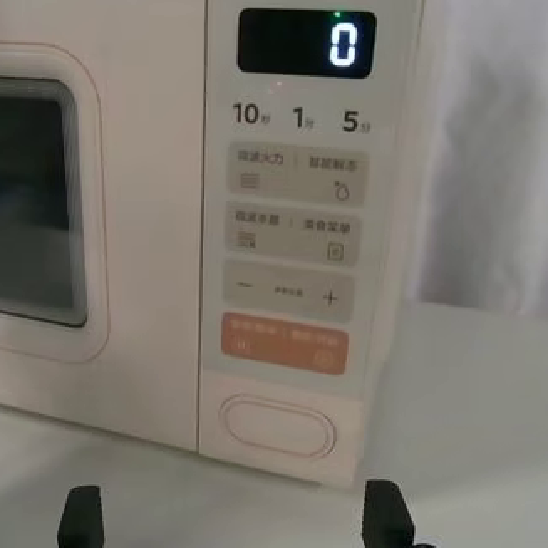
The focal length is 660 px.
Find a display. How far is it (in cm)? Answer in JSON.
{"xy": [282, 41], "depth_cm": 25.7}
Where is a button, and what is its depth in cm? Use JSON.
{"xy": [300, 292], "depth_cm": 29.4}
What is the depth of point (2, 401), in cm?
38.9
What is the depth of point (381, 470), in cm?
36.2
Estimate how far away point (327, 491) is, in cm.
34.5
